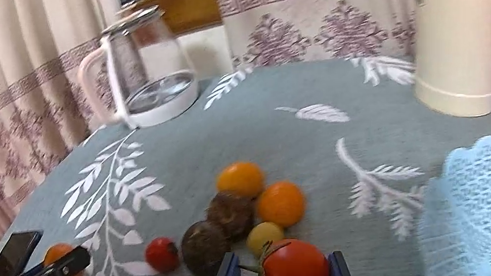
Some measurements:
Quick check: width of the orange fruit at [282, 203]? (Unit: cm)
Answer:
3.7 centimetres
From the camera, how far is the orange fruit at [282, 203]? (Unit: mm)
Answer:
236 millimetres
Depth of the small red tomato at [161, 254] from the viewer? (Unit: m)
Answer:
0.227 metres
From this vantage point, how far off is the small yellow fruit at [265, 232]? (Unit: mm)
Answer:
225 millimetres
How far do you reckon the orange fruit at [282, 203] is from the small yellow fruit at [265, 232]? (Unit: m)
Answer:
0.027 metres
